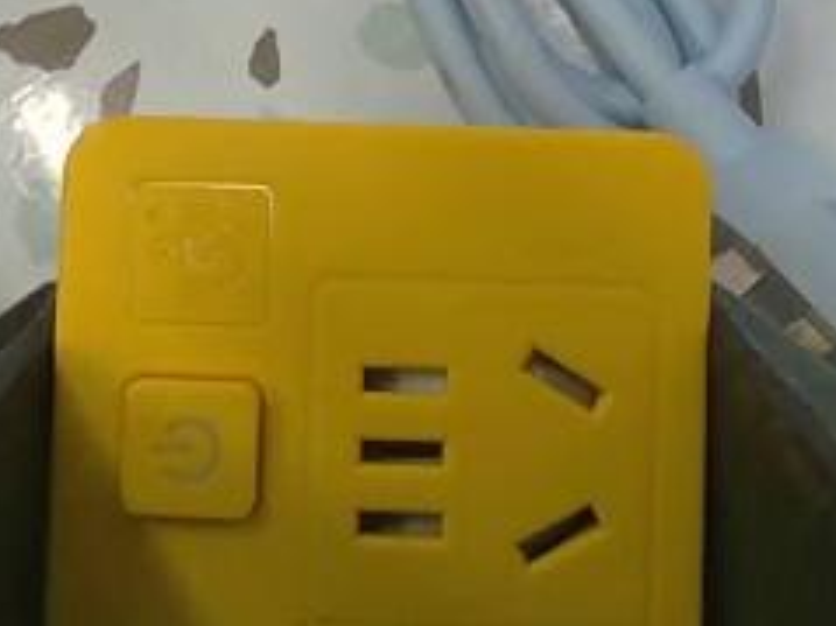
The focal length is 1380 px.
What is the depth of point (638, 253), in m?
0.123
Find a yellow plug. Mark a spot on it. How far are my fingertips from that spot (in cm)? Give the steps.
Where the fingertips would meet: pixel (378, 313), depth ≈ 14.9 cm
Yellow plug: pixel (383, 368), depth ≈ 12.2 cm
Forward = object depth - fingertip depth = 12.2 - 14.9 = -2.7 cm
Right of the fingertips ≈ 0.1 cm
Down from the fingertips ≈ 0.2 cm
Straight-line distance = √(forward² + right² + down²) = √((-2.7)² + 0.1² + 0.2²) = 2.7 cm
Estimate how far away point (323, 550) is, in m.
0.120
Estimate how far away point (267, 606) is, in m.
0.119
